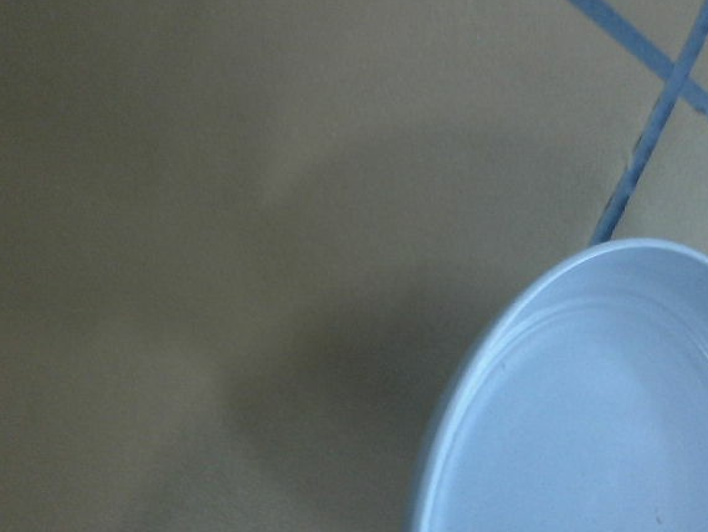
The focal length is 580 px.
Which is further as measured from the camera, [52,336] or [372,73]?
[372,73]

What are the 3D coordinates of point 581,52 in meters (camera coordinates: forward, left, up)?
(0.235, -0.092, 0.086)

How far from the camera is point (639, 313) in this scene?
205mm

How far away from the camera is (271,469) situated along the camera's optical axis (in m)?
0.21

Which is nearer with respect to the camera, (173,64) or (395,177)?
(173,64)

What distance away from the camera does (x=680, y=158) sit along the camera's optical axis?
0.867 ft

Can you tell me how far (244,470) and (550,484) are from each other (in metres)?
0.11

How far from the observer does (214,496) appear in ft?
0.68

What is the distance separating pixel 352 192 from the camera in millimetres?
208

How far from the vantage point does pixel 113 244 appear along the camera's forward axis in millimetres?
182

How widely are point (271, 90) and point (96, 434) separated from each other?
12.7 cm

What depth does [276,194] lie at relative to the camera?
0.20m

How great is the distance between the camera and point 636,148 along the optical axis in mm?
254

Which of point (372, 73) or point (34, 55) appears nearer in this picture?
point (34, 55)

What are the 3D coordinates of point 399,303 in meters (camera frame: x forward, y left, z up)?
(0.221, -0.017, -0.015)

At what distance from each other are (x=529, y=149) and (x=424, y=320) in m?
0.08

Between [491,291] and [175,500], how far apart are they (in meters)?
0.14

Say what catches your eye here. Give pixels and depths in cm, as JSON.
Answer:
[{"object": "plate", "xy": [594, 434], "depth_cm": 20.3}]
